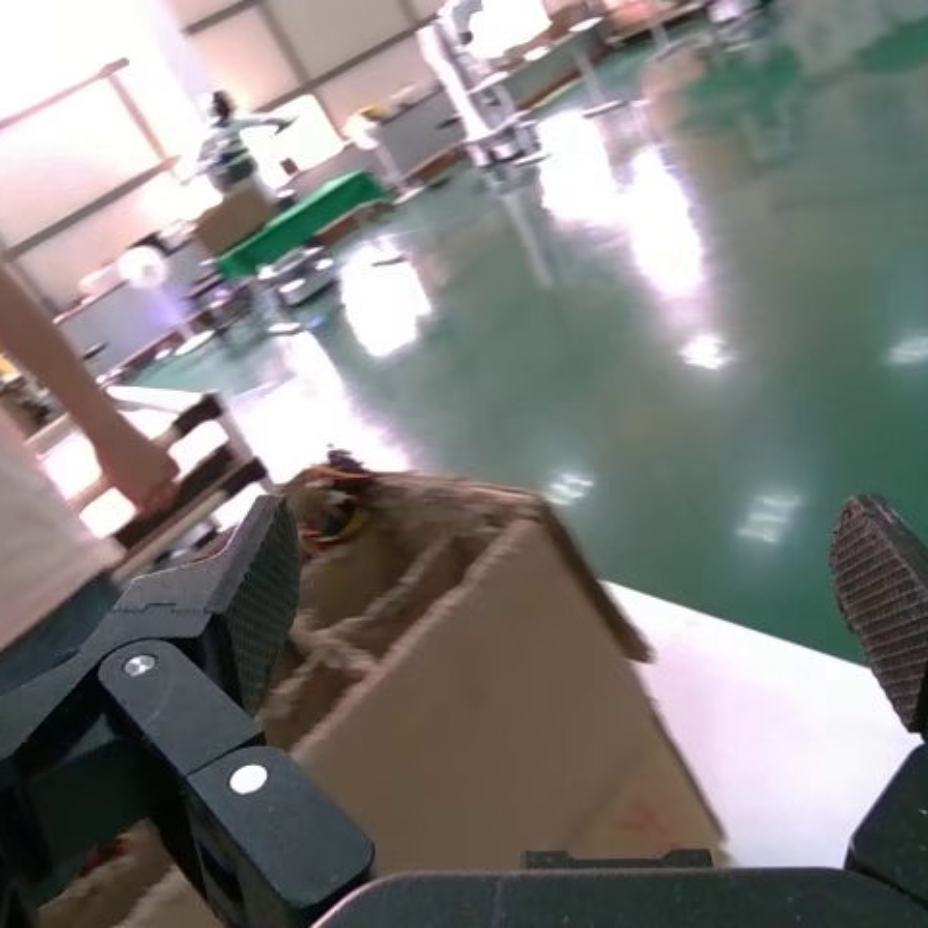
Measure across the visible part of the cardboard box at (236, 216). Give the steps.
Physical size ~ 54.5 cm
Edges: (201, 243), (265, 196)
Apparent size = sqrt((265 - 201)**2 + (243 - 196)**2) = 79 px
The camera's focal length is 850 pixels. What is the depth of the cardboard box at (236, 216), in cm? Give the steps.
Distance from the camera = focal length * physical size / apparent size = 850 * 54.5 / 79 = 586.4 cm
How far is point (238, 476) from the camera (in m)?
1.236
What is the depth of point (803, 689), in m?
0.550
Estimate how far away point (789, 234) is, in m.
3.279
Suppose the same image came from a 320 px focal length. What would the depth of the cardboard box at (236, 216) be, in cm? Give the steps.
Distance from the camera = focal length * physical size / apparent size = 320 * 54.5 / 79 = 220.8 cm
